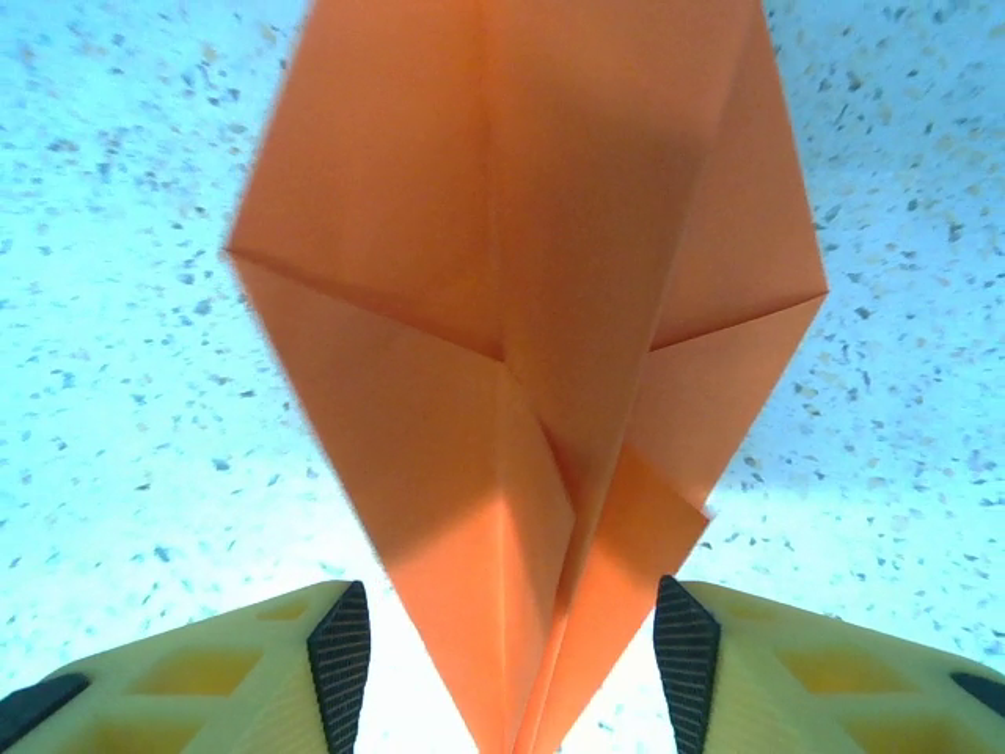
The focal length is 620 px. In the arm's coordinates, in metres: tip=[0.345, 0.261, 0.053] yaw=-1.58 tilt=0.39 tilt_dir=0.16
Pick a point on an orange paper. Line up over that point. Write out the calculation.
Orange paper: at (525, 255)
Going straight down, the gripper lands at: (521, 559)
Offset right in the image ~ 0.001 m
Offset up in the image ~ 0.055 m
Image right, in the arm's axes = (cos(yaw), sin(yaw)) = (cos(-1.58), sin(-1.58)) = (-0.009, -1.000)
Image up, in the arm's axes = (-sin(yaw), cos(yaw)) = (1.000, -0.009)
Move = offset right * image right + offset up * image up = 0.001 * (-0.009, -1.000) + 0.055 * (1.000, -0.009) = (0.055, -0.001) m
Target = tip + move = (0.345, 0.261) + (0.055, -0.001) = (0.400, 0.260) m
Distance to move = sqrt(0.055**2 + (-0.001)**2) = 0.055 m
Lined up already (within 0.02 m)? 0.055 >= 0.02, so no
